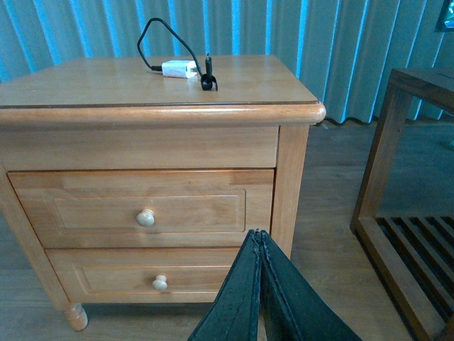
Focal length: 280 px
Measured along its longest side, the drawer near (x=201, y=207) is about 0.37 metres.
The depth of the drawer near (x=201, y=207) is 0.42 metres.
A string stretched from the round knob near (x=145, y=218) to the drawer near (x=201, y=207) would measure 0.08 metres.
